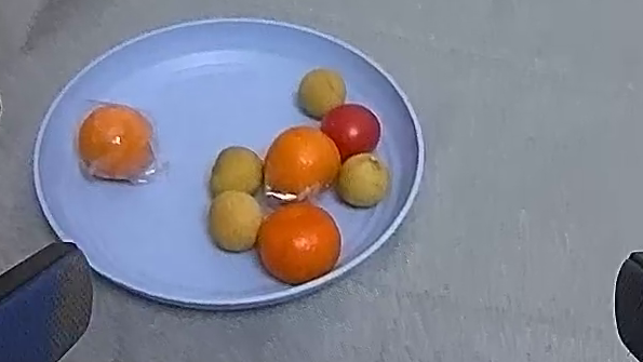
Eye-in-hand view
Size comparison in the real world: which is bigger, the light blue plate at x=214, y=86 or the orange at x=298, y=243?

the light blue plate

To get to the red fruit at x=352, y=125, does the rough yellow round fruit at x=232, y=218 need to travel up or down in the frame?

up

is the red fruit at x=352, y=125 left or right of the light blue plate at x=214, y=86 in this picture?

right

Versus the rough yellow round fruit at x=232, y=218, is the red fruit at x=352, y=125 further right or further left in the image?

right

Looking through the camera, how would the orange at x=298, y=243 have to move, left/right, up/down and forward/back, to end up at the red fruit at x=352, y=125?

right: 0.9 inches, up: 1.8 inches, forward: 2.5 inches

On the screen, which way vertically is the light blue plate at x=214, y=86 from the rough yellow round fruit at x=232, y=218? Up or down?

up

